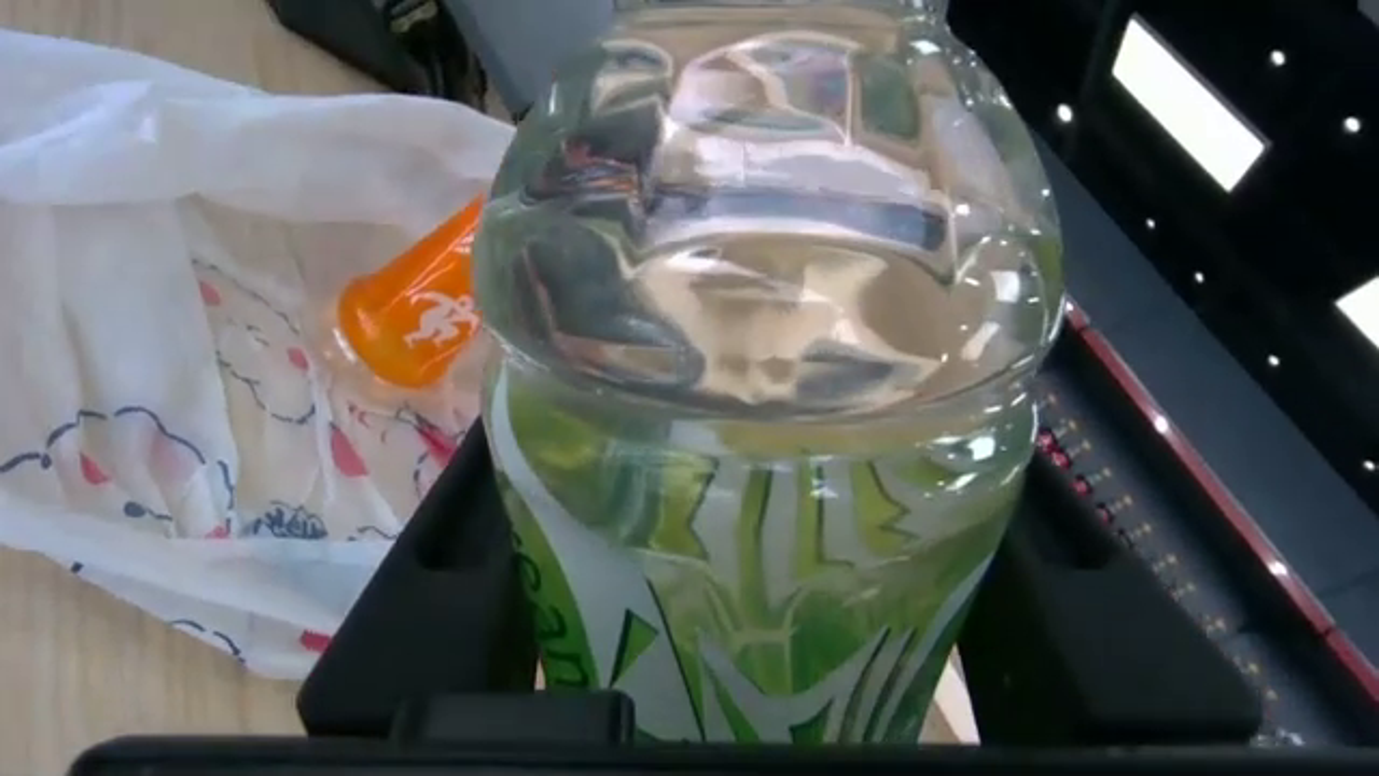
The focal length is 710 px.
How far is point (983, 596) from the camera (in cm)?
8.8
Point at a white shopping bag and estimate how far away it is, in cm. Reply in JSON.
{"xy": [212, 481], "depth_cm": 25.8}
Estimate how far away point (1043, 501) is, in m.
0.09
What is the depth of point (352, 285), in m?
0.36
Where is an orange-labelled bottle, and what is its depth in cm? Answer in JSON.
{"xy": [404, 309], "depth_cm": 34.8}
